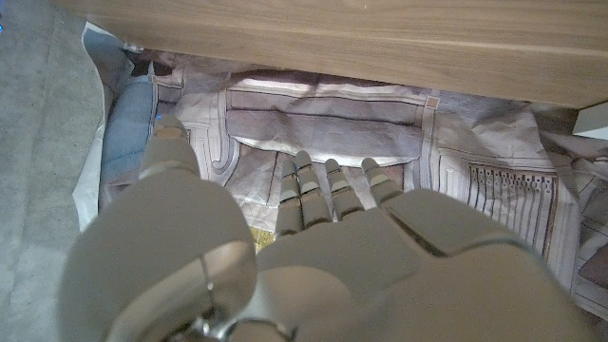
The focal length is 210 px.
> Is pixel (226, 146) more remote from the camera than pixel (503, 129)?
yes
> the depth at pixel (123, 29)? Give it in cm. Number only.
67.6
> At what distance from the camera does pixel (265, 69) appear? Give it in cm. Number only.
62.8
